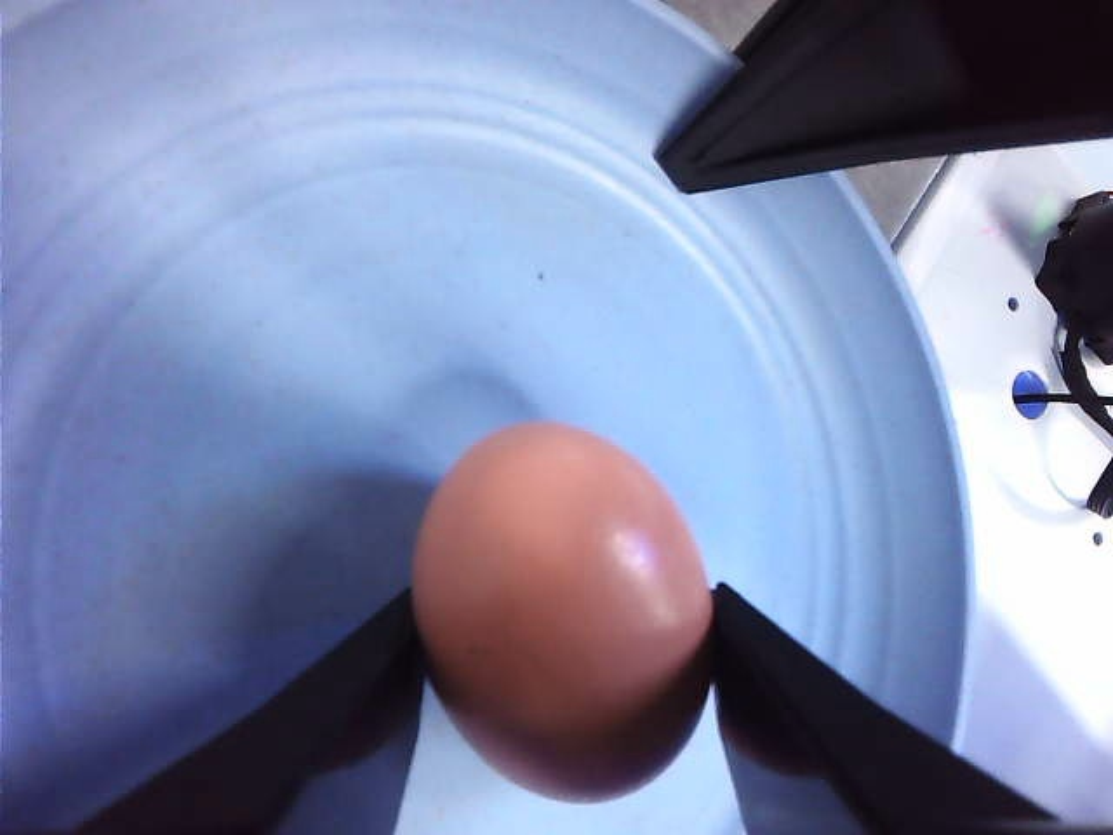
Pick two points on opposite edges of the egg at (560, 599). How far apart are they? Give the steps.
Actual span ~ 7.3 cm
Edges: (513, 426), (615, 795)
Apparent span = sqrt((615 - 513)**2 + (795 - 426)**2) = 383 px
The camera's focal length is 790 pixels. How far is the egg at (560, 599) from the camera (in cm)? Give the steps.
Distance from the camera = focal length * actual span / apparent span = 790 * 7.3 / 383 = 15.1 cm
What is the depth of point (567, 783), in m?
0.14
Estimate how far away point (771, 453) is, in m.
0.18
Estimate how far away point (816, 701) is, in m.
0.09
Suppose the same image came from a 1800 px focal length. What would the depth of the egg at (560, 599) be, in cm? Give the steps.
Distance from the camera = focal length * actual span / apparent span = 1800 * 7.3 / 383 = 34.3 cm
